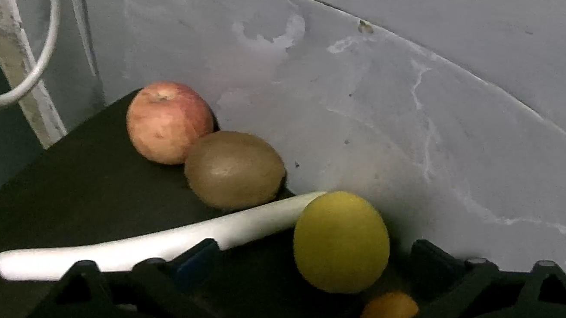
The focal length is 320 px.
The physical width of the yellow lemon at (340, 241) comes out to 5.5 cm.
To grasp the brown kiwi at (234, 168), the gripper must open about 6.8 cm.
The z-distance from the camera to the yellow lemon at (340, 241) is 16.5 cm.
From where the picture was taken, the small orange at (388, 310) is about 15.6 cm away.
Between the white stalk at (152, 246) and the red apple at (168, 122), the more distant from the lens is the red apple.
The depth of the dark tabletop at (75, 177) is 21.4 cm.
